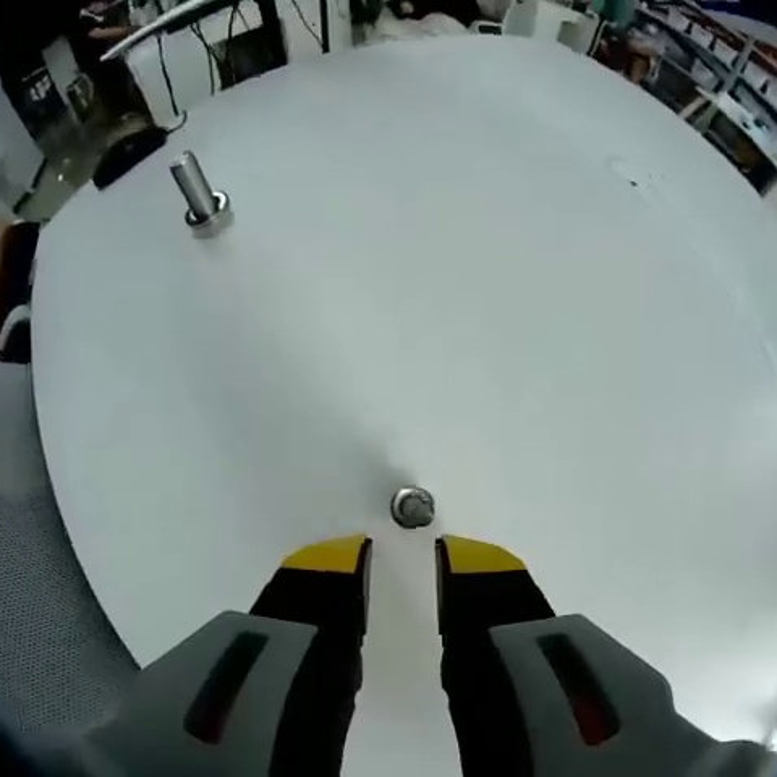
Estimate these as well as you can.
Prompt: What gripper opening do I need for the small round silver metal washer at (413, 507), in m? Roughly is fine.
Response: 0.02 m.

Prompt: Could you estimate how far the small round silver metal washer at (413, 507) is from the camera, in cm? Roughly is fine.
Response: 16 cm.

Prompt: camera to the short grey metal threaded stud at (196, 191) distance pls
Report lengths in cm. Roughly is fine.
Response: 18 cm.

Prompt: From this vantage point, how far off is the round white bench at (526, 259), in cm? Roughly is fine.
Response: 20 cm.

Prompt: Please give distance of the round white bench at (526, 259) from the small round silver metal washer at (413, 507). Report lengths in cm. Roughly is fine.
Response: 17 cm.

